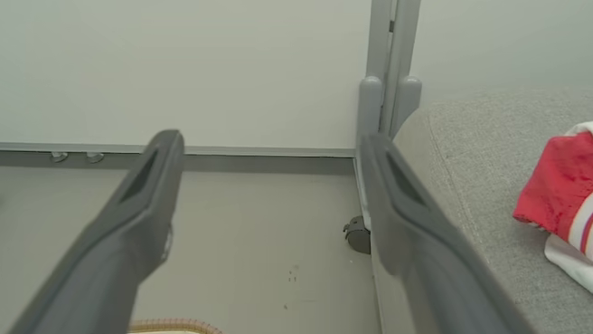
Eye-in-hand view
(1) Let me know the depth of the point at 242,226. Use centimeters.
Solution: 83 centimeters
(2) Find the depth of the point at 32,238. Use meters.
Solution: 0.80 meters
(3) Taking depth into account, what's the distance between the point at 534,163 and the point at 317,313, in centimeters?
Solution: 40 centimeters
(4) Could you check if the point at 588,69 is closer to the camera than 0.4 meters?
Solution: nope
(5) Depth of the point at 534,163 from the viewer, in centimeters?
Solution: 41 centimeters
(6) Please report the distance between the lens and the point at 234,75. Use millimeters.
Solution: 797 millimeters
